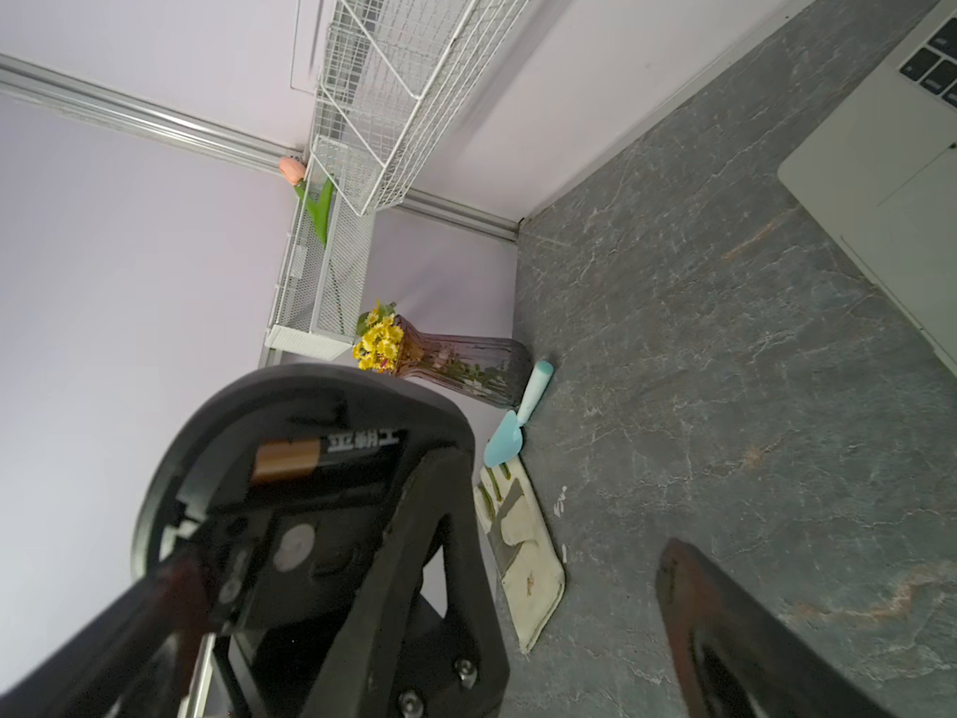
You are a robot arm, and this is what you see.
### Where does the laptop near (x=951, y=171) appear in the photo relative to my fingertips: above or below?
The laptop near (x=951, y=171) appears above the fingertips in the photo.

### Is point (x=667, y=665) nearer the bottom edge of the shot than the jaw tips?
Yes.

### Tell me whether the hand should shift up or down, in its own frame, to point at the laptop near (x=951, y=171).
In gripper coordinates, pointing straight at the laptop near (x=951, y=171) requires the gripper to move up.

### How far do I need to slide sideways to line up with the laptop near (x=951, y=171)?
32.5 cm to the right to line up with the laptop near (x=951, y=171).

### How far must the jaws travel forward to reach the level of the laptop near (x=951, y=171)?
Roughly 24.2 cm.

